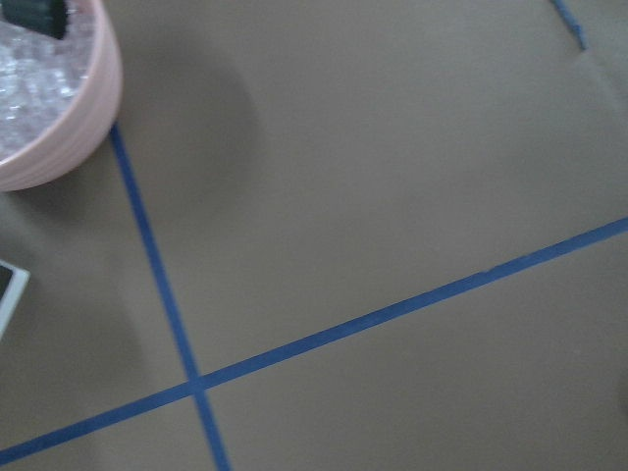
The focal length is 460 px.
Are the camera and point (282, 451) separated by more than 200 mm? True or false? true
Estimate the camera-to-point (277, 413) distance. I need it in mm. Roughly 305 mm.
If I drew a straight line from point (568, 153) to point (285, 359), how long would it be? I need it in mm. They're about 254 mm apart.
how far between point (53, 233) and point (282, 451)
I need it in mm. Roughly 215 mm in a straight line.
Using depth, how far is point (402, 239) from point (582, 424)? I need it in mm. It's about 176 mm.
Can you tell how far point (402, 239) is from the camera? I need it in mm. Its depth is about 322 mm.
